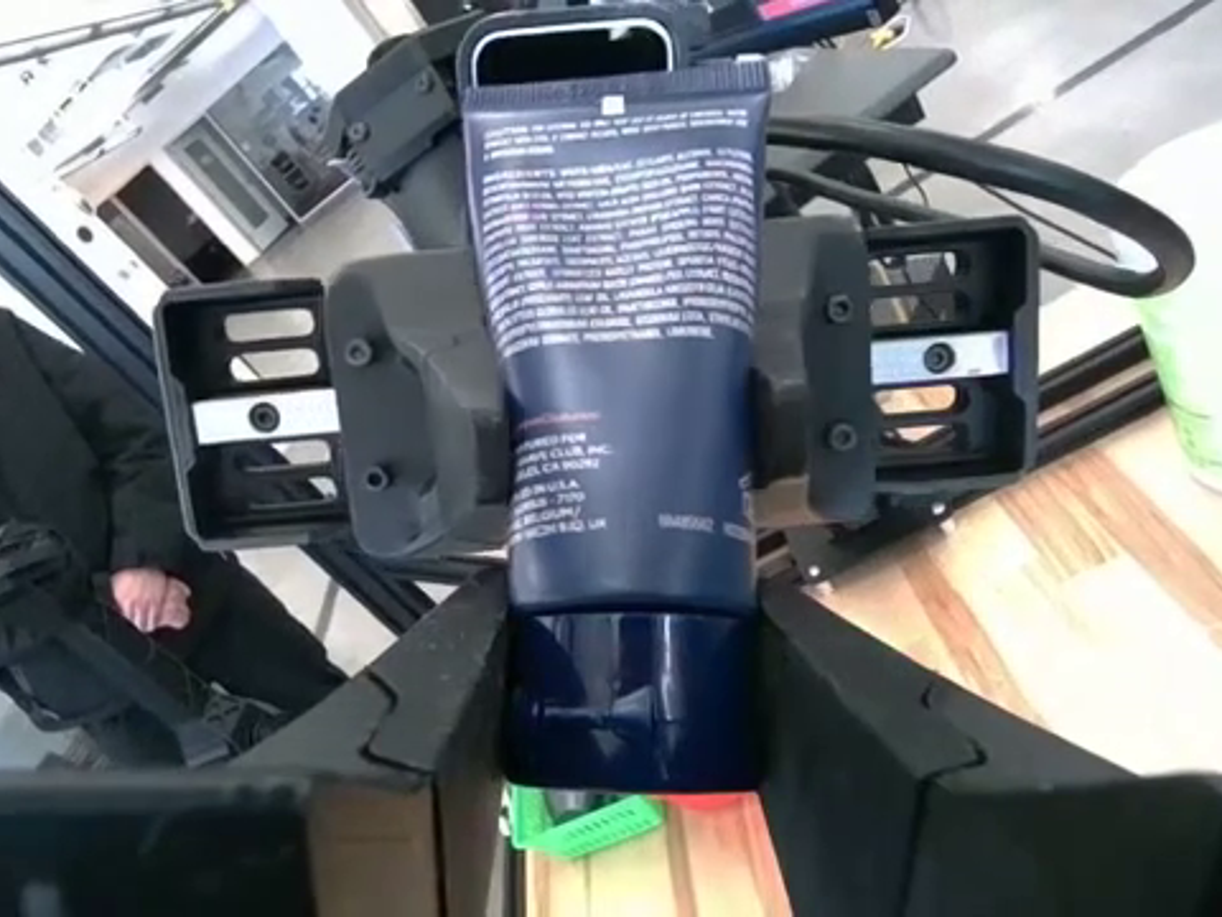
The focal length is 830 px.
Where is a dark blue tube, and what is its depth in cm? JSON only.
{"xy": [614, 164], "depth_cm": 10.6}
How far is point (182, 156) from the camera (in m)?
4.53
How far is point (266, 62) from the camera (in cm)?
453.9
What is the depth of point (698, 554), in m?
0.09
